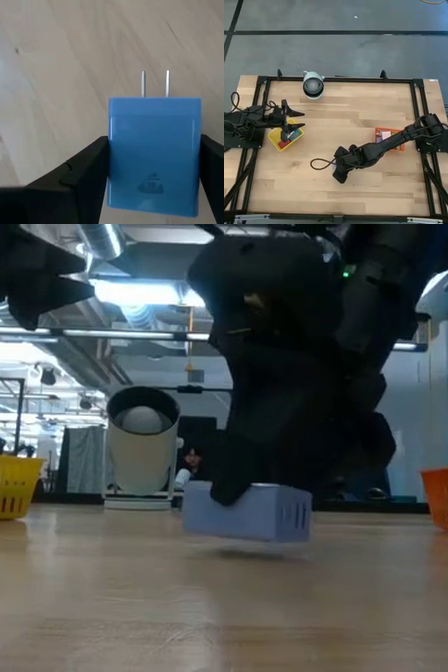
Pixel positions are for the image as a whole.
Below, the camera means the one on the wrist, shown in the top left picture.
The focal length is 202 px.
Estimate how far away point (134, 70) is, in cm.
13.8
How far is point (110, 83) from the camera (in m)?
0.143
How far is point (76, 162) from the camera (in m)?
0.074
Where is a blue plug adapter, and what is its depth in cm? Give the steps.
Position in the image: (154, 155)
Edge pixels: (109, 142), (199, 144)
Size in the image = √((199 - 109)² + (144 - 142)²) = 90 px
True size ≈ 4.1 cm
Depth = focal length × true size / size in the image = 202 × 4.1 / 90 = 9.2 cm
